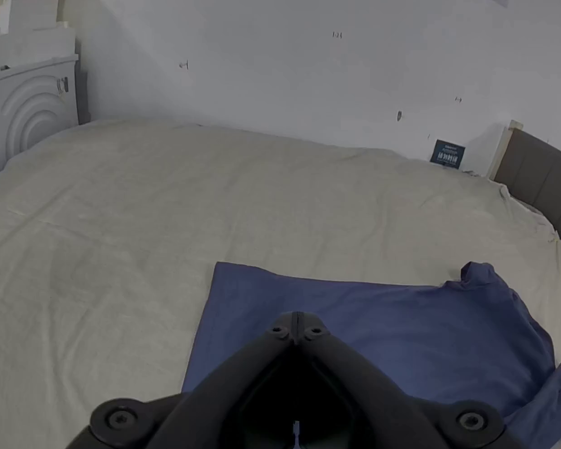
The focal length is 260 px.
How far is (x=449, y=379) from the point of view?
264 millimetres

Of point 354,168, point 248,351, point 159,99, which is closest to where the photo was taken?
point 248,351

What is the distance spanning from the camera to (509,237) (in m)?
0.543

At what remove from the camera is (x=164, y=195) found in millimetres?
530

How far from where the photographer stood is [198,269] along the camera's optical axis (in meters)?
0.383

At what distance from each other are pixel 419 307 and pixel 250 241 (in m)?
0.308

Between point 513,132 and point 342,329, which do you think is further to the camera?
point 513,132

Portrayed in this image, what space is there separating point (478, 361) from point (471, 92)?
3.740 feet

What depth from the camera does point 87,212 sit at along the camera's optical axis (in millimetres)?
440

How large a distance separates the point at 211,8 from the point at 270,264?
3.471 ft

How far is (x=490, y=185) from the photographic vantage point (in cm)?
85.5

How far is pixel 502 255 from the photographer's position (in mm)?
481

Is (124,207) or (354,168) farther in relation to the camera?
(354,168)

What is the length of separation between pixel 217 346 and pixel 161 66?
1.173 metres

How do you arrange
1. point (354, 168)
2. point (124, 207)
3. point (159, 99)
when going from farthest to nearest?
1. point (159, 99)
2. point (354, 168)
3. point (124, 207)

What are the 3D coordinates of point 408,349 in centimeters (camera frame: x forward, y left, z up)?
(30.4, -17.5, -17.9)

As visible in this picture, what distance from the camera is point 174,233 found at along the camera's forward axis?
0.440 meters

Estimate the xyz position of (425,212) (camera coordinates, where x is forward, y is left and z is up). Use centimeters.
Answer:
(61.2, -38.8, 2.6)

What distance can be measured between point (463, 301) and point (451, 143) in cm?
95.2

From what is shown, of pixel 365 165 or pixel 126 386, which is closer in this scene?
pixel 126 386

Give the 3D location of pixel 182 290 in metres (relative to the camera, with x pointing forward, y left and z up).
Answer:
(0.348, 0.142, -0.097)

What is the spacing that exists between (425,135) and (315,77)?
56.6 cm

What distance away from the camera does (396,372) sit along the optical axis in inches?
10.91
